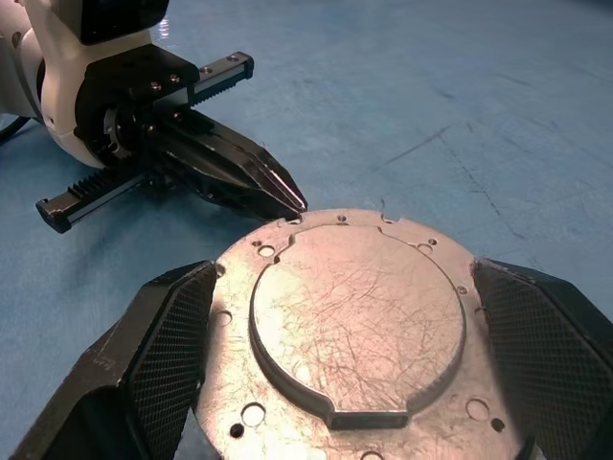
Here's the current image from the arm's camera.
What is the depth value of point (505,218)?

Roughly 18.8 centimetres

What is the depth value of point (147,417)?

Roughly 6.3 centimetres

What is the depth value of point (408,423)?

Roughly 7.8 centimetres

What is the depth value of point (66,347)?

Roughly 14.3 centimetres

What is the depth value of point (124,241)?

Roughly 17.9 centimetres

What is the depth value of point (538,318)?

Roughly 7.5 centimetres

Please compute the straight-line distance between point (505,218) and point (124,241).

Roughly 18.7 centimetres

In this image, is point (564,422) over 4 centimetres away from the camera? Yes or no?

Yes

